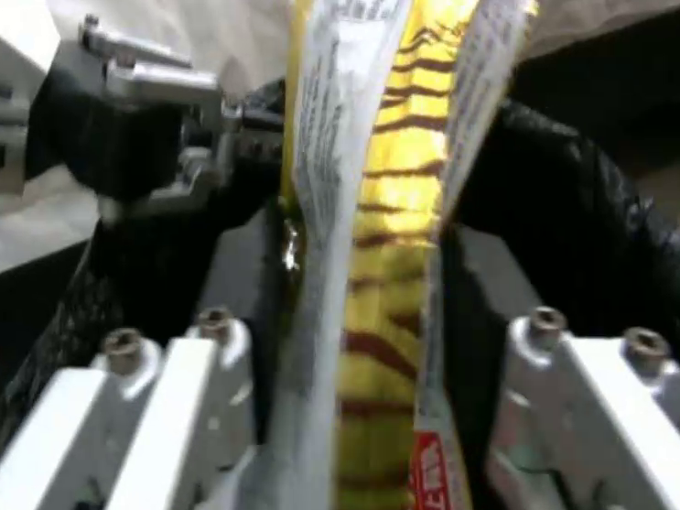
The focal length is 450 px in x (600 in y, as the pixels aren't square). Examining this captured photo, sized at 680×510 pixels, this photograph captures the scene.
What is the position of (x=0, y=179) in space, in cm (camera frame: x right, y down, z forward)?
(-10.7, -1.8, 13.3)

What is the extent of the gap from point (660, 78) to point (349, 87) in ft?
3.390

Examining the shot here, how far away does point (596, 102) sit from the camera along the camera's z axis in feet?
2.669

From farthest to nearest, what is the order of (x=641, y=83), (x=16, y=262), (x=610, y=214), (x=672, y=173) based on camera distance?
(x=672, y=173) → (x=641, y=83) → (x=16, y=262) → (x=610, y=214)

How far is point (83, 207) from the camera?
0.399 metres

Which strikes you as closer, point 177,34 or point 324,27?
point 324,27

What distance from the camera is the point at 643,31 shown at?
2.733 feet

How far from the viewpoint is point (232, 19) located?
0.424m

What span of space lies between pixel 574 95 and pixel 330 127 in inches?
31.95

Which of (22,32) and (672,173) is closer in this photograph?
(22,32)

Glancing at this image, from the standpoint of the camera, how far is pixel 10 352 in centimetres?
40.1

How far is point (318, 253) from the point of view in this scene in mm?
104

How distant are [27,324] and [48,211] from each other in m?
0.086

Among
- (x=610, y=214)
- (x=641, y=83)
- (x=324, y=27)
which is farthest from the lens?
(x=641, y=83)

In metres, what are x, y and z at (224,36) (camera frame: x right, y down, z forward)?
(-0.113, -0.161, 0.424)

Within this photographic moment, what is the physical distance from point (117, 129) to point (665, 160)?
1443 millimetres

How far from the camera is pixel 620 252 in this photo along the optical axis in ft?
0.619

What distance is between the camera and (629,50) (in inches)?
32.44

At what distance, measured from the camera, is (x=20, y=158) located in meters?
0.131

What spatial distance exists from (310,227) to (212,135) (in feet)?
0.269

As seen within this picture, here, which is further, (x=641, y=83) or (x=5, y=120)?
(x=641, y=83)

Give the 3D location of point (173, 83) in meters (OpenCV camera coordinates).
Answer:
(-0.057, -0.044, 0.148)

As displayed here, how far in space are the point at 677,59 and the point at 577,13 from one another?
403 millimetres
